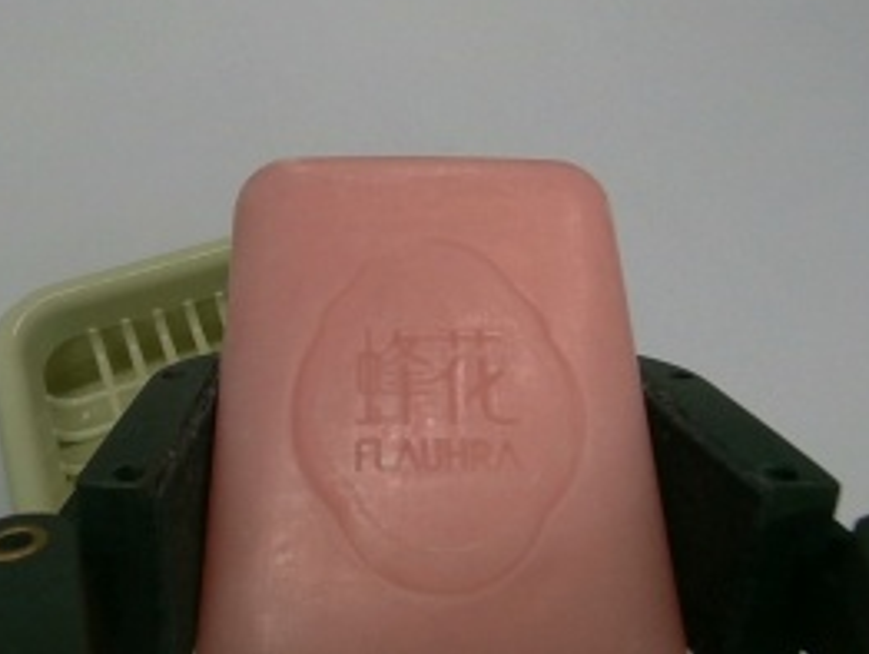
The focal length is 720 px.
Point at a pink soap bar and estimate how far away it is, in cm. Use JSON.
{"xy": [442, 605], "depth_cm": 6.9}
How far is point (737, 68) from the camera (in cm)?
30.7
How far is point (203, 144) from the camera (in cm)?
26.2
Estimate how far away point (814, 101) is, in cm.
29.9
